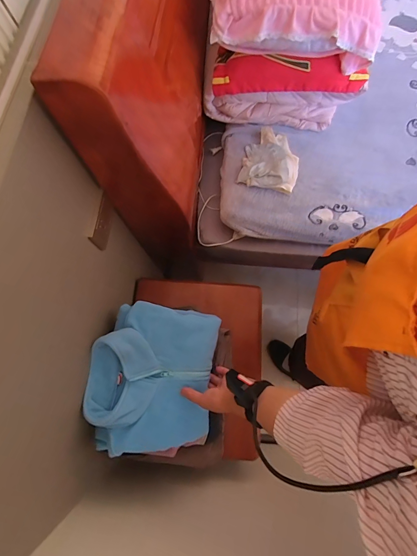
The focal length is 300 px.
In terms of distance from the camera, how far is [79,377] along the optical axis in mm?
722

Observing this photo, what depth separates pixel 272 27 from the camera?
1.989ft

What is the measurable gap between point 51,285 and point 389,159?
3.476 ft

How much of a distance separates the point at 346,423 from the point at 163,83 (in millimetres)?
664

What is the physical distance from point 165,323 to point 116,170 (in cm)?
34.0

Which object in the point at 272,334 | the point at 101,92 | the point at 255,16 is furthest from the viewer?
the point at 272,334

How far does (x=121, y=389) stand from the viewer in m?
0.675

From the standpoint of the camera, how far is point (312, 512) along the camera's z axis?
2.371 feet

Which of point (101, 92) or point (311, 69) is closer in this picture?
point (101, 92)

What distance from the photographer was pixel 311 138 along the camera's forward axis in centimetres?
94.8

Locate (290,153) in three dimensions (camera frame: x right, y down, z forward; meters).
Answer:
(0.272, -0.414, 0.919)

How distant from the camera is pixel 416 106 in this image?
3.132 feet

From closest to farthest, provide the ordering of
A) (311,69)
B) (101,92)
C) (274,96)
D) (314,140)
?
(101,92) → (311,69) → (274,96) → (314,140)

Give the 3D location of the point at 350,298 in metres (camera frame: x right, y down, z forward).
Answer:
(0.226, 0.028, 0.470)

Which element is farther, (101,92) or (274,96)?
(274,96)

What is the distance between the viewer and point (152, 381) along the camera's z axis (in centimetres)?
66.2

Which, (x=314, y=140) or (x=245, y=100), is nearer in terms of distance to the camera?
(x=245, y=100)

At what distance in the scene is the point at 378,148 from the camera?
0.920 meters

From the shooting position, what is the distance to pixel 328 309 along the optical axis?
1.773 feet

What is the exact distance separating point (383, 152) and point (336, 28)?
465 mm

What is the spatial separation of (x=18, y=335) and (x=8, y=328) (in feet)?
0.081

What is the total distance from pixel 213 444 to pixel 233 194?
0.663 metres

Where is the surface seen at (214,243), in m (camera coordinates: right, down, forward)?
(0.022, -0.114, 0.915)
